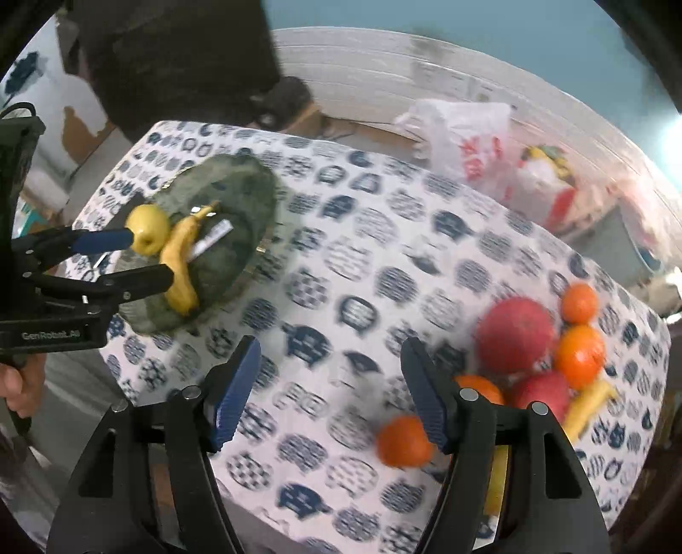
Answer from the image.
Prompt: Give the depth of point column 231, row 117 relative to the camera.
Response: 72.2 cm

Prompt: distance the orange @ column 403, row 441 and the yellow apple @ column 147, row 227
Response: 33.7 cm

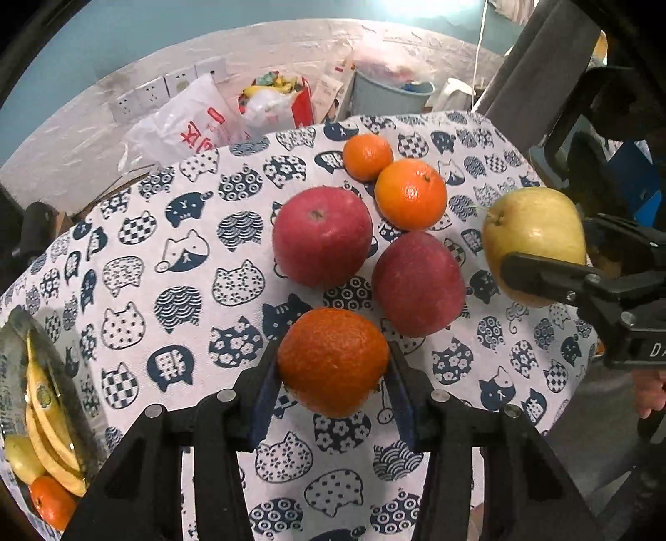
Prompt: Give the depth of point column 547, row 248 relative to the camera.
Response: 8.6 cm

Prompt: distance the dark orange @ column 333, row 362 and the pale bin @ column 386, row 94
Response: 68.0 cm

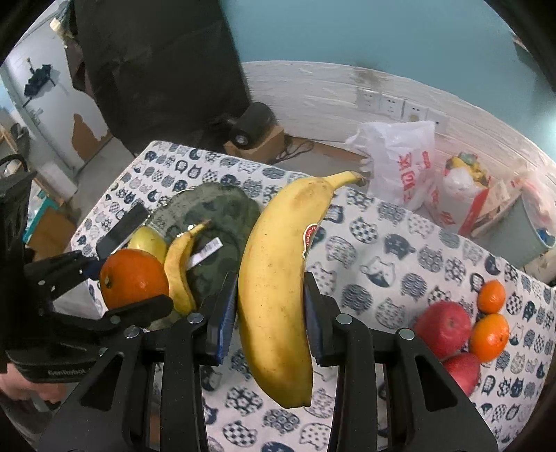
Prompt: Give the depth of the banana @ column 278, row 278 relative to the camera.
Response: 9.6 cm

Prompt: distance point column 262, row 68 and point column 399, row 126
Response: 57.4 cm

